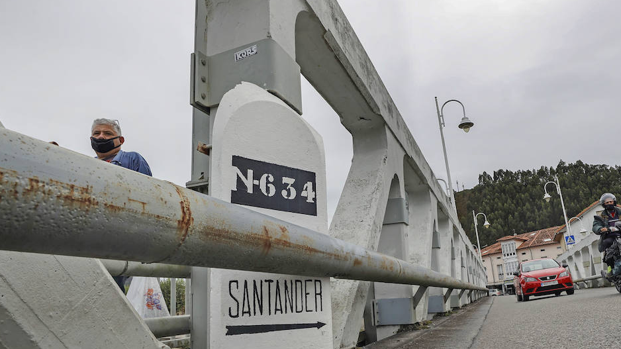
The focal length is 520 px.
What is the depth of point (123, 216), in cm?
132.4
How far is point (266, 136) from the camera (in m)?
2.258
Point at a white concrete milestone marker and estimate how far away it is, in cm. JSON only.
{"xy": [283, 192], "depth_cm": 228.0}
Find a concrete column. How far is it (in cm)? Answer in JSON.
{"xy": [360, 226], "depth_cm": 344.7}
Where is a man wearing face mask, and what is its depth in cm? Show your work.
Position in the image: (114, 155)
Edge pixels: (109, 118), (124, 289)
Span in the image = √((124 - 109)² + (289 - 118)²) = 172 px
Physical span ≈ 110.4 cm
Distance = focal length × physical span / span in the image = 520 × 110.4 / 172 = 333.8 cm
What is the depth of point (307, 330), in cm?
222.2
